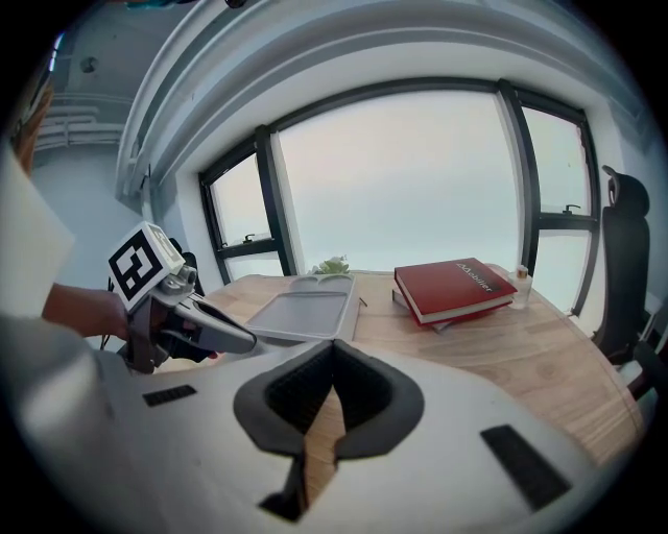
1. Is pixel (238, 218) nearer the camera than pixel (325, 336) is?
no
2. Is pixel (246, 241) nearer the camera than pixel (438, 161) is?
no
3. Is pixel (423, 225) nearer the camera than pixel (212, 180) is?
yes
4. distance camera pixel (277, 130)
It's roughly 34.1 in from the lens.
